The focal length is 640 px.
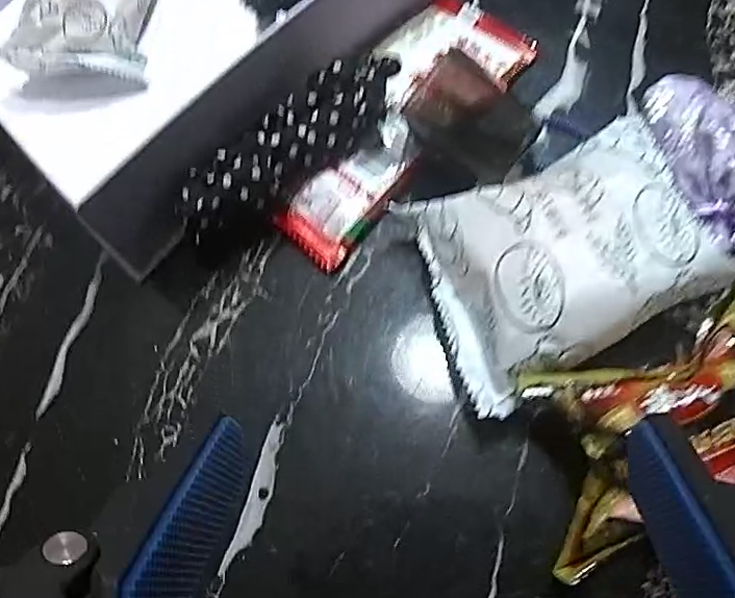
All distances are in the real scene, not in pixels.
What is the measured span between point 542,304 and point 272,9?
19.2cm

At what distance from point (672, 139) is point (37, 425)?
26.8 centimetres

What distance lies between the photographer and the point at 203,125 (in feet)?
0.72

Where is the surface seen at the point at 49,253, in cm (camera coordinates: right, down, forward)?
(-14.0, -1.7, 25.9)

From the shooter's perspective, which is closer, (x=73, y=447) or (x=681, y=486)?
(x=681, y=486)

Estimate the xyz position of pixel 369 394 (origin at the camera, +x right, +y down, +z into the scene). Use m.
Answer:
(0.000, 0.033, 0.225)

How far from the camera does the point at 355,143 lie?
245 mm

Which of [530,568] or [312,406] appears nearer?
[530,568]

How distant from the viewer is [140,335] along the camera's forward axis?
0.24m

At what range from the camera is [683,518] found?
0.09m

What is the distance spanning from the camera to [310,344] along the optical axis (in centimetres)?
23.4

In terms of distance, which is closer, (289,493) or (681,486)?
(681,486)

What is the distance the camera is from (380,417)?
222 mm

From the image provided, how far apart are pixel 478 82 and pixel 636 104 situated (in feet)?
0.26

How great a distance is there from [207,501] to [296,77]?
7.32 inches

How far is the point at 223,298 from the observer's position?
0.24 meters

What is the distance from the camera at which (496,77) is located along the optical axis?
0.777ft
